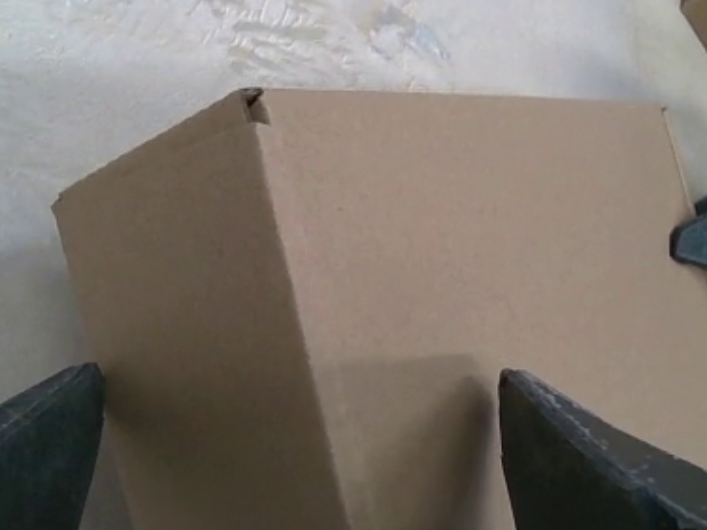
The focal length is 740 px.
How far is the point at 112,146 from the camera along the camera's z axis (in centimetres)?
21.8

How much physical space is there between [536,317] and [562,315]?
0.016 metres

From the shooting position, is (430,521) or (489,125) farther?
(489,125)

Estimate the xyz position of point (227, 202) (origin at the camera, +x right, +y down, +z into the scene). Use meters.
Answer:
(-0.021, -0.010, 0.123)

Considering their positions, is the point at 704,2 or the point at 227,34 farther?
the point at 704,2

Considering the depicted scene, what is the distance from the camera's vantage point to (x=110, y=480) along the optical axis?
0.661ft

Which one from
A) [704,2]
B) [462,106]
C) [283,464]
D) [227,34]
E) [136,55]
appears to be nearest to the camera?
[283,464]

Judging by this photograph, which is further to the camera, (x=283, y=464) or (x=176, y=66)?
(x=176, y=66)

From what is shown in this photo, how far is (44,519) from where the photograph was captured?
0.381 feet

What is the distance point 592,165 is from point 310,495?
161 millimetres

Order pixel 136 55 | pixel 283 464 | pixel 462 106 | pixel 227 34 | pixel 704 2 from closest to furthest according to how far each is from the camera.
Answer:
pixel 283 464 → pixel 462 106 → pixel 136 55 → pixel 227 34 → pixel 704 2

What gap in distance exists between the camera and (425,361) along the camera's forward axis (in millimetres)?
143

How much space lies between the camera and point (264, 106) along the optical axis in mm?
122

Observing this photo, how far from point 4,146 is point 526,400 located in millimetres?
154

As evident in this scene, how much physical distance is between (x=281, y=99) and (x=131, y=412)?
0.068 meters

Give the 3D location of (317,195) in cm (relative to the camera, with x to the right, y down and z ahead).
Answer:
(-0.6, -1.2, 12.9)

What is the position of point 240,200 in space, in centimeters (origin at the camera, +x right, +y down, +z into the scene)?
(-1.9, -1.1, 12.2)

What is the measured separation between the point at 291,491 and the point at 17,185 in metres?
0.126

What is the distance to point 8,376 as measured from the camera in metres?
0.189

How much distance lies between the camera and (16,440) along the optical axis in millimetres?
106

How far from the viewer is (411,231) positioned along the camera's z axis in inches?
5.90

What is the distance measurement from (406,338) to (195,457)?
45 mm

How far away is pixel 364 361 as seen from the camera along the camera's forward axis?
0.129 m
